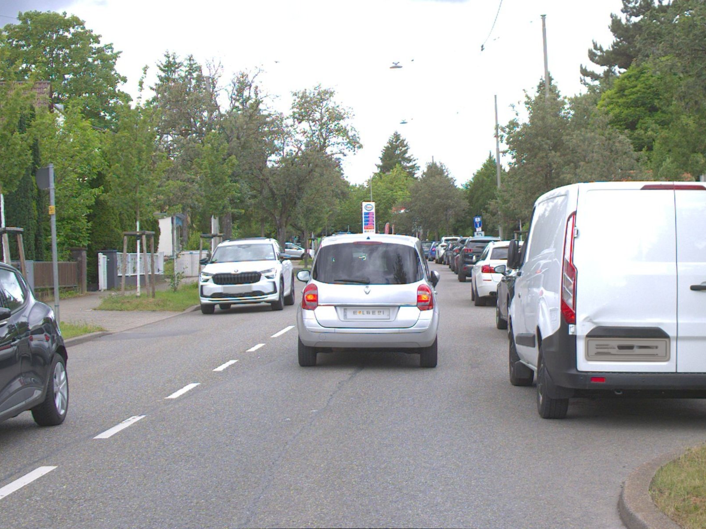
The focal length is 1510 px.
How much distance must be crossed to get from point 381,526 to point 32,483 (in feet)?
8.59

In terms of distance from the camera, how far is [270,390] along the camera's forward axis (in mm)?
15569

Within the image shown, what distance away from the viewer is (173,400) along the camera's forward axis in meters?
14.8

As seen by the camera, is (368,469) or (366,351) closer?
(368,469)

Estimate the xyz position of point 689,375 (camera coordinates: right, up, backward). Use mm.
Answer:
(2611, -859, -11766)

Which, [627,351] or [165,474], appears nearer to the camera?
[165,474]

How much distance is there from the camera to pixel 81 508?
869 centimetres

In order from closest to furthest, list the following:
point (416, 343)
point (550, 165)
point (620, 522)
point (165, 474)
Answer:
1. point (620, 522)
2. point (165, 474)
3. point (416, 343)
4. point (550, 165)

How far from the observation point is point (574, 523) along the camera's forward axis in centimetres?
830

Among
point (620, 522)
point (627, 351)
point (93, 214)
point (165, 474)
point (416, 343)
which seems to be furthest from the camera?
point (93, 214)

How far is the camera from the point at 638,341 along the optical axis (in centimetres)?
1179

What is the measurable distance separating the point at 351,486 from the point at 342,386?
6581mm

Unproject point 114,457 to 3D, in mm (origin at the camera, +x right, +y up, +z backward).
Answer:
(-1681, -1350, -10636)

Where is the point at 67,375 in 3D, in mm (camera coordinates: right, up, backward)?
(-2380, -921, -12597)

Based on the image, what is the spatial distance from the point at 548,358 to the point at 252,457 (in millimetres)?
3701

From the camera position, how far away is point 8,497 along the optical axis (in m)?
8.90

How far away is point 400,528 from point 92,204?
35900 millimetres

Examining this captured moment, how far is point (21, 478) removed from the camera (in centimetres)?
980

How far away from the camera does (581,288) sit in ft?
39.4

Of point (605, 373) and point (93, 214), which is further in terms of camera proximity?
point (93, 214)

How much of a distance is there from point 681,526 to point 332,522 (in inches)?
74.2

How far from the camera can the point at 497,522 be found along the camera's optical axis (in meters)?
8.39

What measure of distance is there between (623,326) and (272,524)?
14.8 feet
